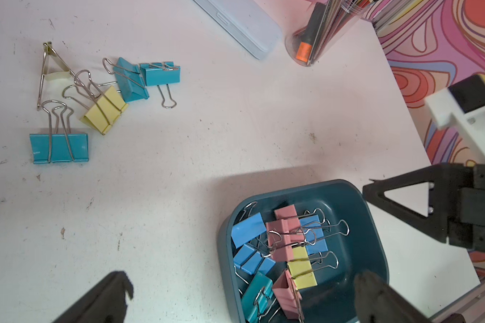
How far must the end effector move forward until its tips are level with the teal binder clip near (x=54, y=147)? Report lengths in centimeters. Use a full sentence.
Looking down the gripper's axis, the fingertips are behind the teal binder clip near (x=54, y=147) by 17.7 centimeters.
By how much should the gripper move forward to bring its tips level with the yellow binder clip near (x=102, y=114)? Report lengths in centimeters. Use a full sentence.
Along the tool axis, the yellow binder clip near (x=102, y=114) sits beyond the tool tip by 22.4 centimeters.
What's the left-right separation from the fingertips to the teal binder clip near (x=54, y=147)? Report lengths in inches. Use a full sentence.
The left-right offset of the teal binder clip near (x=54, y=147) with respect to the end effector is 8.0 inches left.
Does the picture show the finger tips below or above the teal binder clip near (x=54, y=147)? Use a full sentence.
The finger tips appear below the teal binder clip near (x=54, y=147) in the picture.
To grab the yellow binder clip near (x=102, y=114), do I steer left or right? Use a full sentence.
With respect to the fingers, the yellow binder clip near (x=102, y=114) is located on the left.
